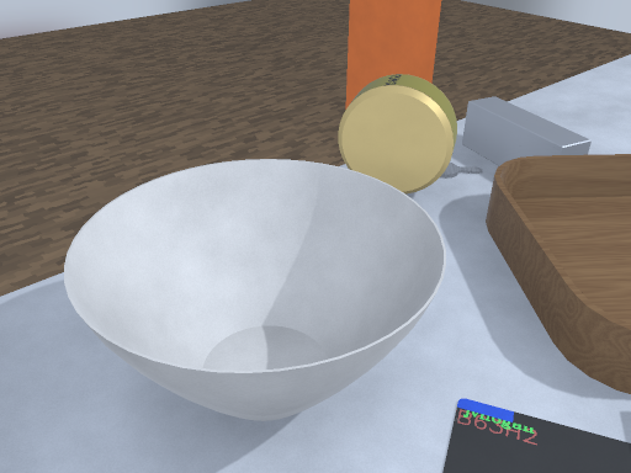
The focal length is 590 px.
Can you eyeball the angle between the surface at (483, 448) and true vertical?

90°

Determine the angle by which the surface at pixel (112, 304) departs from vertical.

29°

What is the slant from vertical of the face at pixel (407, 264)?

28°

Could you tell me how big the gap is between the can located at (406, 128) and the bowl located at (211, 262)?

125 millimeters

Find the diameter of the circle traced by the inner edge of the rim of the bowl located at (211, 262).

153 millimeters

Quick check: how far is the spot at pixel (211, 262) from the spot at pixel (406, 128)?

184 millimeters

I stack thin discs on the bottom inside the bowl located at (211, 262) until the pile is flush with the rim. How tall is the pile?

76 millimeters

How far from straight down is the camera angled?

57°

